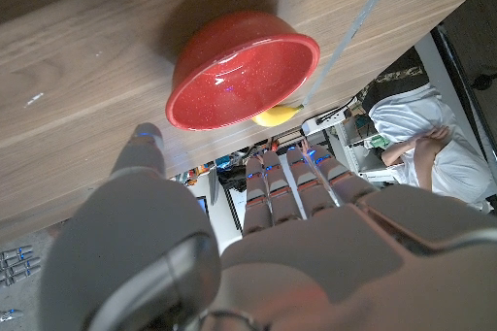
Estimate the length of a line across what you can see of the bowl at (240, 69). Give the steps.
Physical span ≈ 11.8 cm
Edges: (167, 102), (302, 34)
Span in the image = √((302 − 167)² + (102 − 34)²) = 151 px
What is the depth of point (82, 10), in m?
0.14
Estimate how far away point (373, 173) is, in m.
2.20
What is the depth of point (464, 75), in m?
1.48
